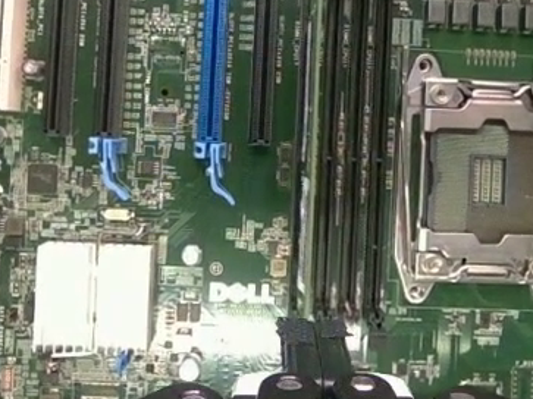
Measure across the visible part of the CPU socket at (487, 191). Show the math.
Real size ≈ 8.4 cm
Endpoints: (486, 282), (490, 81)
Size in pixels = √((490 - 486)² + (282 - 81)²) = 201 px
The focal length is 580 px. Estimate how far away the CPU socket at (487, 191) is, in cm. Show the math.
Depth = focal length × real size / size in pixels = 580 × 8.4 / 201 = 24.2 cm
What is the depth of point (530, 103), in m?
0.24
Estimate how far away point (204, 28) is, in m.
0.23
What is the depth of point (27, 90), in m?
0.24
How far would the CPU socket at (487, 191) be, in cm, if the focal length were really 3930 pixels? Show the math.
Depth = focal length × real size / size in pixels = 3930 × 8.4 / 201 = 164.2 cm
